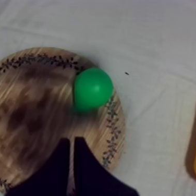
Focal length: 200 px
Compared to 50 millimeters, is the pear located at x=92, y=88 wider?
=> yes
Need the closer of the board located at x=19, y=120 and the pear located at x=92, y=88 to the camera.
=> the pear
